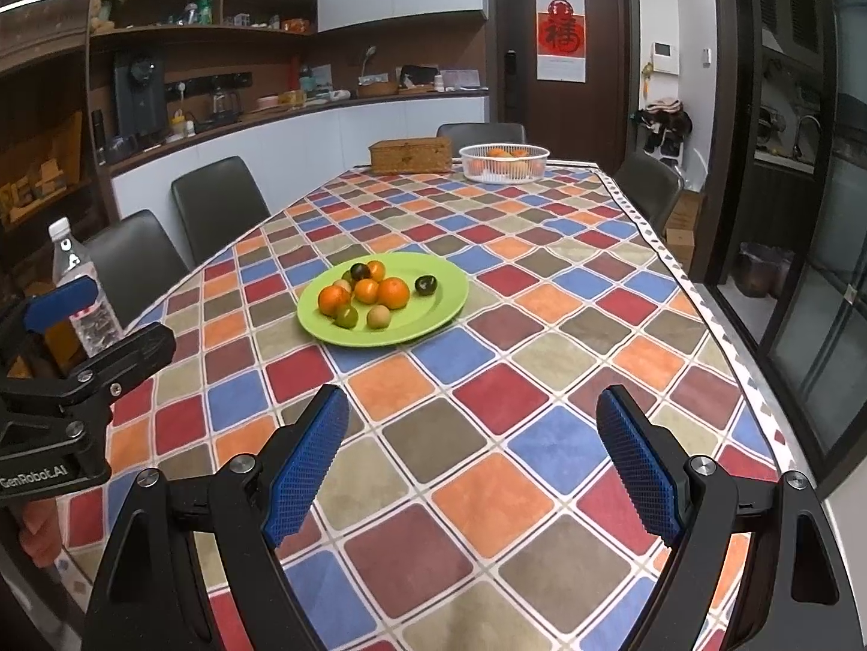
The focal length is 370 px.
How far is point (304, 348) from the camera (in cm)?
39.1
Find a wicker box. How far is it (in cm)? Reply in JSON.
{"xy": [410, 156], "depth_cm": 109.4}
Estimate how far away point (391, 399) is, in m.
0.329
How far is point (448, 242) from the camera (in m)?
0.641
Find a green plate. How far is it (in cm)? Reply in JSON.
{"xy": [442, 315], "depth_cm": 41.6}
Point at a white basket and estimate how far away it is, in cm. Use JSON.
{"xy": [504, 162], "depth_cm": 92.8}
